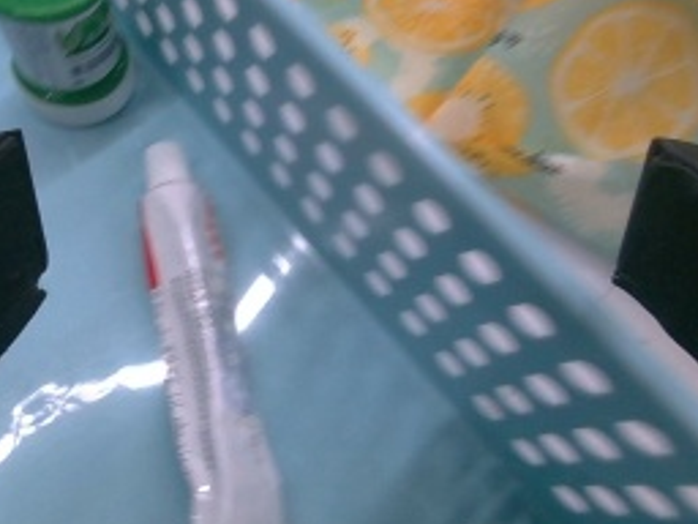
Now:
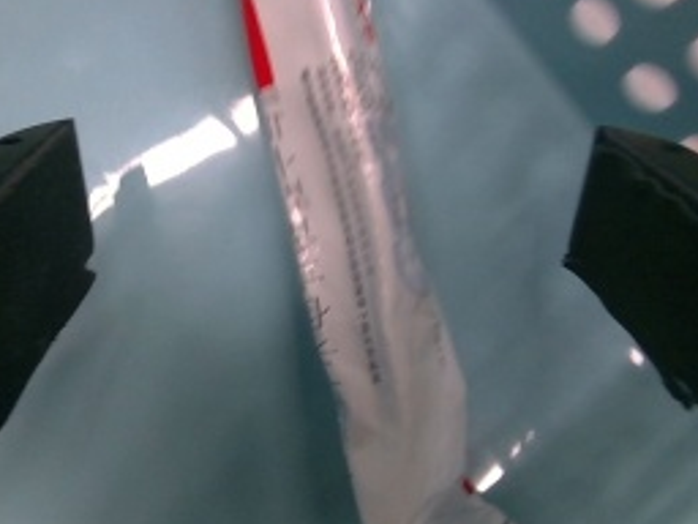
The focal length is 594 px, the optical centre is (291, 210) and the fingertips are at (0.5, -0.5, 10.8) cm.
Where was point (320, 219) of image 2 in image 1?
[181, 367]
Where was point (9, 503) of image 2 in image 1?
out of view
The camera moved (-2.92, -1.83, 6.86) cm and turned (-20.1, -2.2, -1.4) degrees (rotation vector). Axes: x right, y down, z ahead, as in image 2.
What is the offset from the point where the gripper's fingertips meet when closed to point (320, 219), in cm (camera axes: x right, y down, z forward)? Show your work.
Match in image 1: (181, 367)
Lens distortion: small
Without the rotation = (181, 367) rotated by (20.1, 2.2, 1.4) degrees = (206, 152)
Parallax in x = 206 − 320 = -114 px
Pixels from centre = 206 − 291 = -85 px
Depth = (focal length × move right − pixels from centre × move ahead) / parallax = (594 × (-2.92) − (-85) × 6.86) / (-114) = (-1734.48 − (-583.1)) / (-114) = -1151.38 / (-114) = 10.1 cm
Right of the camera = (x − centre x) × depth / focal length = (320 − 291) × 10.1 / 594 = 0.5 cm
Down from the camera = (y − centre y) × depth / focal length = (219 − 210) × 10.1 / 594 = 0.2 cm
Offset = (right, down, depth) − fingertips = (0.5, 0.2, 10.1) − (0.5, -0.5, 10.8) = (0.0, 0.7, -0.7) cm
Between the fingers? yes
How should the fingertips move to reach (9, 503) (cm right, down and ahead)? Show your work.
Match in image 1: out of view, so can't triangulate
Depth by eye ≈ 11.4 cm
Right of the camera = (x − centre x) × depth / focal length = (9 − 291) × 11.4 / 594 = -5.4 cm
Down from the camera = (y − centre y) × depth / focal length = (503 − 210) × 11.4 / 594 = 5.6 cm
Offset = (right, down, depth) − fingertips = (-5.4, 5.6, 11.4) − (0.5, -0.5, 10.8) = (-5.9, 6.1, 0.6) cm
Between the fingers? no
